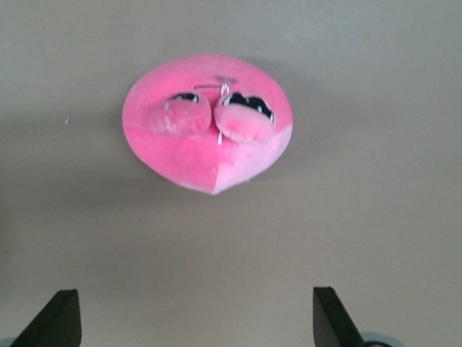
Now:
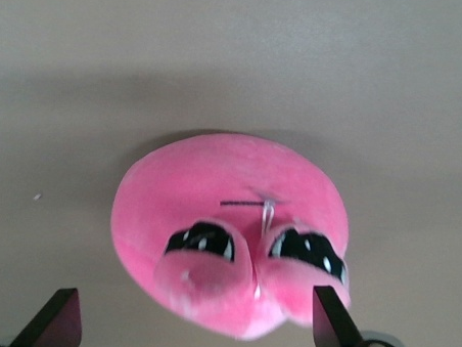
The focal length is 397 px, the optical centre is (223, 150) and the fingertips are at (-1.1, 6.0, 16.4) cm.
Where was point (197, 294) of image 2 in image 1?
[174, 116]
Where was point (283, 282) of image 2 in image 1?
[230, 116]
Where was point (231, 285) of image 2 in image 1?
[196, 112]
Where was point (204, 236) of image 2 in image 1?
[180, 95]
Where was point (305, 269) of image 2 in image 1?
[243, 108]
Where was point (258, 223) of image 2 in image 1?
[218, 97]
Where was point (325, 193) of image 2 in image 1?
[270, 86]
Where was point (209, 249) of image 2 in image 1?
[182, 98]
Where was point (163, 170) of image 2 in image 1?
[155, 75]
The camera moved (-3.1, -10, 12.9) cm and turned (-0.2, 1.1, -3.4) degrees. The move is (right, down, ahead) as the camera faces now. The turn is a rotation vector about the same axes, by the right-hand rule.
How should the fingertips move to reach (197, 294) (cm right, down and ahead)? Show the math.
Match in image 1: (174, 116)
Lens distortion: small
Corrected for the turn = (174, 116) rotated by (0.2, -1.1, 3.4) degrees = (168, 111)
Disparity in y = 111 - 294 = -183 px
Pixels from centre = 111 - 150 = -39 px
Depth = (focal length * move down - pixels from centre * move ahead) / disparity = (397 * (-10) - (-39) * 12.9) / (-183) = (-3970 - (-503.1)) / (-183) = -3466.9 / (-183) = 18.9 cm
Right of the camera = (x - centre x) * depth / focal length = (197 - 223) * 18.9 / 397 = -1.2 cm
Down from the camera = (y - centre y) * depth / focal length = (294 - 150) * 18.9 / 397 = 6.9 cm
Offset = (right, down, depth) - fingertips = (-1.2, 6.9, 18.9) - (-1.1, 6.0, 16.4) = (-0.1, 0.9, 2.5) cm
Is that point where the fingertips would close? no
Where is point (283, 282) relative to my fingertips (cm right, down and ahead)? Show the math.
Match in image 1: (230, 116)
Lens distortion: small
Corrected for the turn = (230, 116) rotated by (0.2, -1.1, 3.4) degrees = (224, 115)
Disparity in y = 115 - 282 = -167 px
Pixels from centre = 115 - 150 = -35 px
Depth = (focal length * move down - pixels from centre * move ahead) / disparity = (397 * (-10) - (-35) * 12.9) / (-167) = (-3970 - (-451.5)) / (-167) = -3518.5 / (-167) = 21.1 cm
Right of the camera = (x - centre x) * depth / focal length = (283 - 223) * 21.1 / 397 = 3.2 cm
Down from the camera = (y - centre y) * depth / focal length = (282 - 150) * 21.1 / 397 = 7.0 cm
Offset = (right, down, depth) - fingertips = (3.2, 7.0, 21.1) - (-1.1, 6.0, 16.4) = (4.3, 1.0, 4.7) cm
Is that point where the fingertips would close? no
